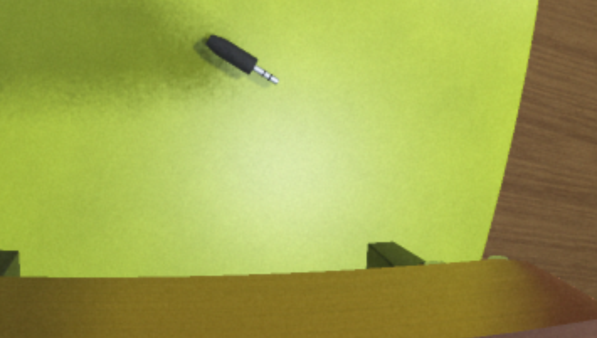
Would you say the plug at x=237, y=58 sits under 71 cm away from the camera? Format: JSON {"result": true}
